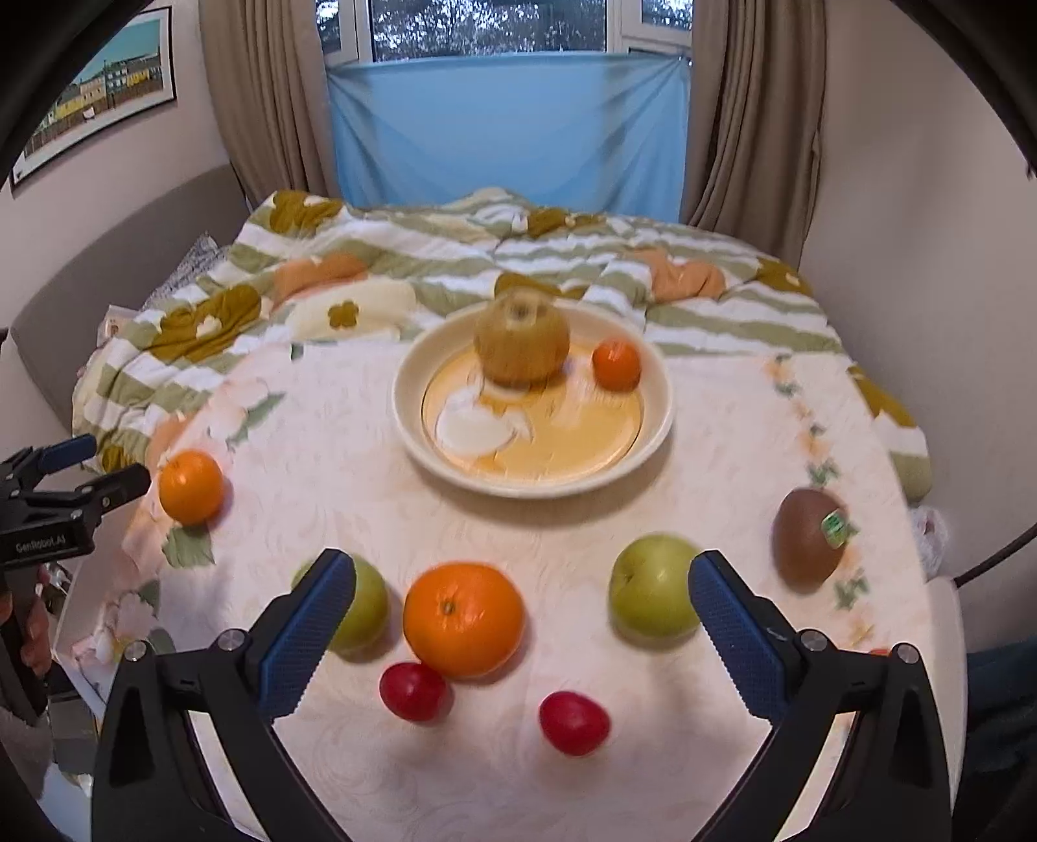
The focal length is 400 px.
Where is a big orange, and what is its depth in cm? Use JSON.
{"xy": [462, 609], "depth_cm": 16.2}
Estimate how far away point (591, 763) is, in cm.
14.5
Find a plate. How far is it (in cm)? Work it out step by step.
Pixel: (567, 436)
Edges: (393, 406), (672, 394)
Size in the image = √((672 − 393)² + (406 − 394)²) = 279 px
Actual size ≈ 19.1 cm
Distance = focal length × actual size / size in the image = 400 × 19.1 / 279 = 27.4 cm
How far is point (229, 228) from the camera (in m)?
1.071
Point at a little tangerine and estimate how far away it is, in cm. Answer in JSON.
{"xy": [192, 478], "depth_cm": 21.4}
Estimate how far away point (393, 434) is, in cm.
28.5
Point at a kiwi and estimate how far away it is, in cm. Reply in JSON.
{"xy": [808, 536], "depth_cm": 18.1}
